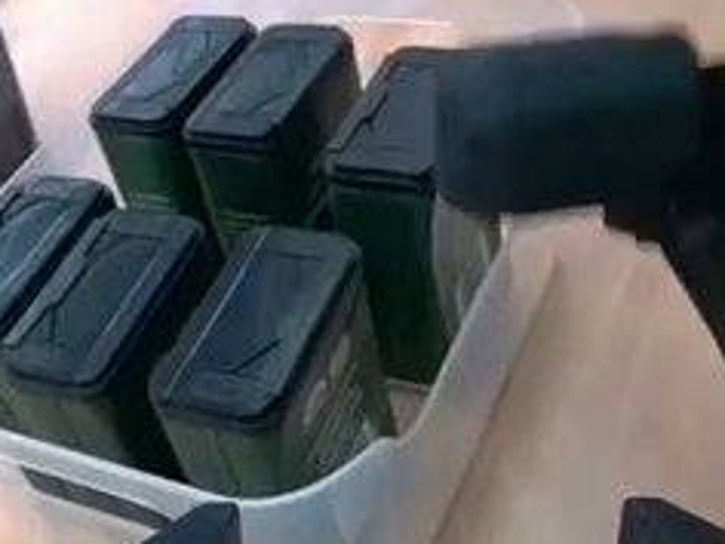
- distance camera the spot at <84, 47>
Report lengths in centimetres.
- Depth: 51.3 cm.
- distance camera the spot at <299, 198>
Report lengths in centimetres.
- Depth: 28.6 cm.
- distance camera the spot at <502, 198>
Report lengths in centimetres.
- Depth: 16.4 cm.
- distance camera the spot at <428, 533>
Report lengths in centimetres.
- Depth: 26.7 cm.
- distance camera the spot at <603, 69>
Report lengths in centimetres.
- Depth: 16.3 cm.
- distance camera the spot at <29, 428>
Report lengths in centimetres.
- Depth: 23.7 cm.
